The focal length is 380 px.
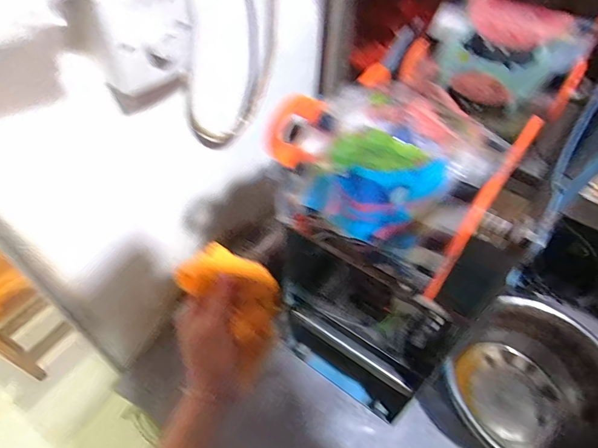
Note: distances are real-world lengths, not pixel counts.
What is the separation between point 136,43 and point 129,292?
340mm

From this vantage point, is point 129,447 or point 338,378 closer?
point 338,378

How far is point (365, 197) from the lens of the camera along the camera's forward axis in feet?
0.83

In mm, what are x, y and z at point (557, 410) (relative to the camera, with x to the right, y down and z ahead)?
(414, 299, 615)

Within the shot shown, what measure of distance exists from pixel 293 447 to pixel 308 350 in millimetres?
142

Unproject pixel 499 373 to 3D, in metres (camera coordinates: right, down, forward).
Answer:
(0.338, 0.252, 0.649)

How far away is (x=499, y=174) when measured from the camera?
0.23 m

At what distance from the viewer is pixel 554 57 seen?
0.33 metres

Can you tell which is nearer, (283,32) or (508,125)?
(508,125)

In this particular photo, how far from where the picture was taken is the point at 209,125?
549 millimetres

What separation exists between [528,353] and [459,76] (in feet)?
1.68

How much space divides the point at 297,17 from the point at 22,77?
40.5cm

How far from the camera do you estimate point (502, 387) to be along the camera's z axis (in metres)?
0.64

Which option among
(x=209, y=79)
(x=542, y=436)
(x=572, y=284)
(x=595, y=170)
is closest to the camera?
(x=595, y=170)

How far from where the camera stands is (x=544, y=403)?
0.62 meters

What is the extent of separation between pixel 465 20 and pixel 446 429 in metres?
0.56

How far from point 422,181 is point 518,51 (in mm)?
197

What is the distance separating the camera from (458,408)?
51.9 cm

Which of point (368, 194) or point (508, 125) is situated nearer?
point (368, 194)

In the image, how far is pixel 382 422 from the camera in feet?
1.95

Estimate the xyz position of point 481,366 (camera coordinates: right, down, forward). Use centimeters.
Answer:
(31.1, 24.3, 65.5)

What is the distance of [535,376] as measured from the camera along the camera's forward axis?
0.64 m

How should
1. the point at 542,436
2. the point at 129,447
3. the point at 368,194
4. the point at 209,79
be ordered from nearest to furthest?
the point at 368,194 → the point at 209,79 → the point at 542,436 → the point at 129,447
